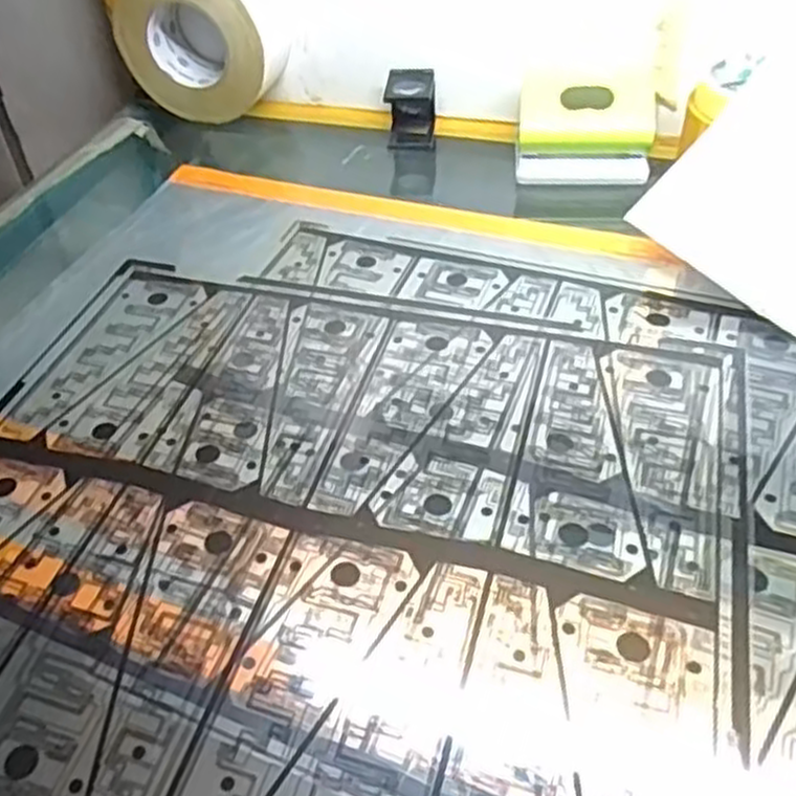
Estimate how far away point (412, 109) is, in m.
0.67
